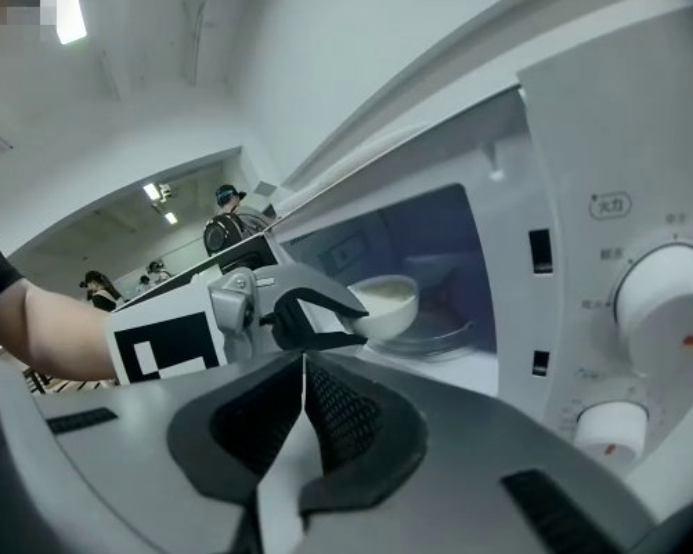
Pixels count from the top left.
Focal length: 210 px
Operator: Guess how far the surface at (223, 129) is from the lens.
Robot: 1.794 m.
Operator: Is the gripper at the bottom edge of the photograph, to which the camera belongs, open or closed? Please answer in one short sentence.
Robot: The gripper appears to be closed.
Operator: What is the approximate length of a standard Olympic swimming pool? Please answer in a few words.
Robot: Fifty metres
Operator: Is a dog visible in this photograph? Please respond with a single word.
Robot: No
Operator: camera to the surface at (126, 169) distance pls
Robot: 1.209 m.
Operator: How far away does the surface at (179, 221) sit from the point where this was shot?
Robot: 4.077 m.
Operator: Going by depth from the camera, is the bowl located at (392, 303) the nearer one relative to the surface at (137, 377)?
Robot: No.
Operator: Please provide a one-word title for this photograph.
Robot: Microwave
